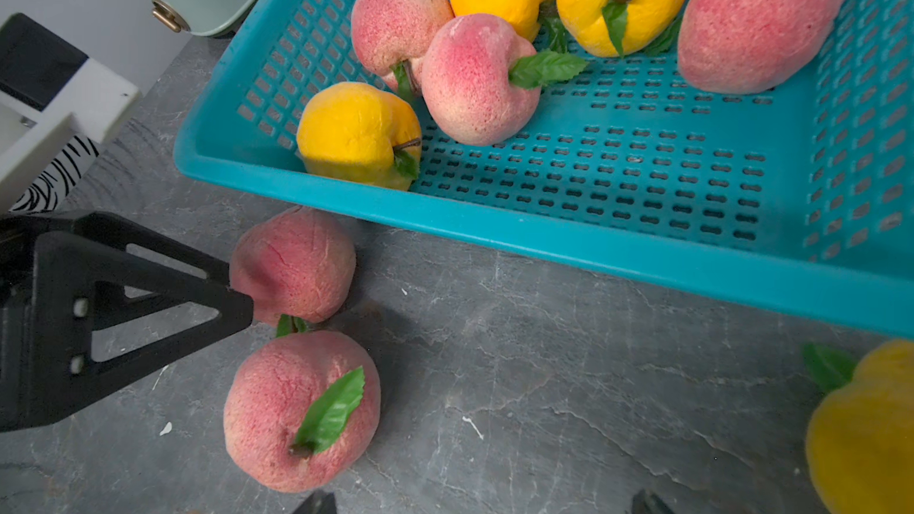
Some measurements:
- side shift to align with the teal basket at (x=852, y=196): 147 mm right
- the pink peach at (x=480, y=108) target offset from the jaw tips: 4 mm left, then 52 mm up, then 175 mm forward
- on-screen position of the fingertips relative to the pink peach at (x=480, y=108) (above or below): below
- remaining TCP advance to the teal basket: 88 mm
